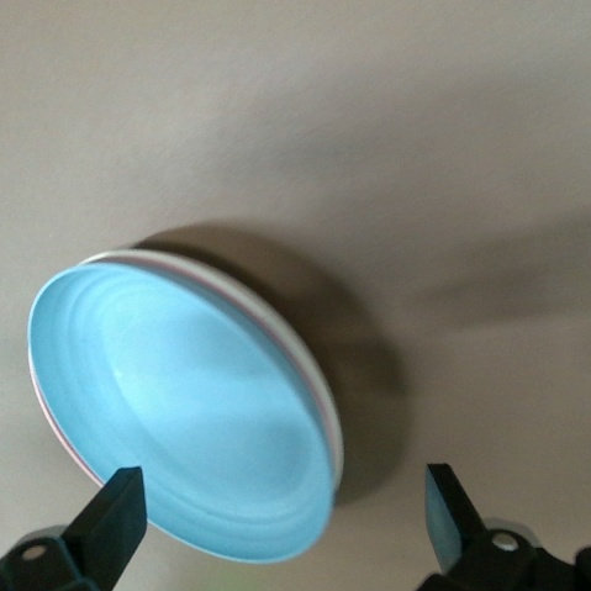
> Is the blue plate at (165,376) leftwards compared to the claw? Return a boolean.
true
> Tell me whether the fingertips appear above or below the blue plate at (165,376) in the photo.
below
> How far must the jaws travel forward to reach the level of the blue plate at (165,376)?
117 mm
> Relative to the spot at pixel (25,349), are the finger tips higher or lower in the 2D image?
lower
